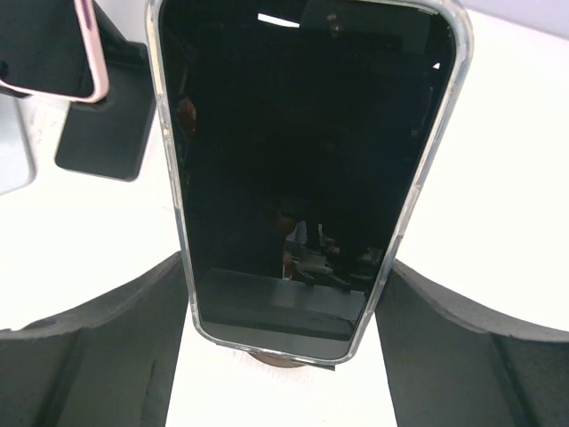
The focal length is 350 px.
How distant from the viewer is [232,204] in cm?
10.9

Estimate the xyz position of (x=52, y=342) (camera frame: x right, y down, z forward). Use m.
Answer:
(-0.029, 0.015, 0.042)

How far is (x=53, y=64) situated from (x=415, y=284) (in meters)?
0.233

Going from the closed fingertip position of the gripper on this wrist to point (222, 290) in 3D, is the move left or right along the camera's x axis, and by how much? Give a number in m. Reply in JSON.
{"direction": "left", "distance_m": 0.022}

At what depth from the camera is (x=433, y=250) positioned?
0.271 m

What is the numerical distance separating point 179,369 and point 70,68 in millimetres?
201

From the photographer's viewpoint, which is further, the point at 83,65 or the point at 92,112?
the point at 92,112

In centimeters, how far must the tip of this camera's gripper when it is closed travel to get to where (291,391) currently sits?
15.7

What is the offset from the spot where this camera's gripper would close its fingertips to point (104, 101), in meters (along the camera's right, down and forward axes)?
(-0.116, -0.093, 0.074)

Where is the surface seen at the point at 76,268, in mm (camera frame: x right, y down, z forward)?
(-169, 40, 277)

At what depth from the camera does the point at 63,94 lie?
0.710ft

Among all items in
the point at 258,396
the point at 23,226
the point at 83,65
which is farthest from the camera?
the point at 23,226

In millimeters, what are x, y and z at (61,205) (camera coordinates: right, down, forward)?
(-185, -10, 284)

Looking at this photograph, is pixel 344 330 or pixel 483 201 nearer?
pixel 344 330

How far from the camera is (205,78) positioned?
9.0 cm

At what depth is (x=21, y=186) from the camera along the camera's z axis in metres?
0.284

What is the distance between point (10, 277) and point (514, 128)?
16.90 inches

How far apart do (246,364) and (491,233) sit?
0.216m

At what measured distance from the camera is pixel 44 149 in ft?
0.957

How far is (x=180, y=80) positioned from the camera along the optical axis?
0.297ft

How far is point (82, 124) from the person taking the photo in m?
0.286

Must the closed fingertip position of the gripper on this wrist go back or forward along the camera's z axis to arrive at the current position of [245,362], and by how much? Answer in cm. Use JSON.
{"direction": "forward", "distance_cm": 11.4}

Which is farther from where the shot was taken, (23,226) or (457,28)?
(23,226)

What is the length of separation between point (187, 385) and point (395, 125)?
0.293ft

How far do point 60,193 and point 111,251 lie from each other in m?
0.067

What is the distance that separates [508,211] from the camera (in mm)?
274

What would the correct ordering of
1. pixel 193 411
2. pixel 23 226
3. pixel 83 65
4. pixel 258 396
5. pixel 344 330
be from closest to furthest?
pixel 193 411
pixel 344 330
pixel 83 65
pixel 258 396
pixel 23 226
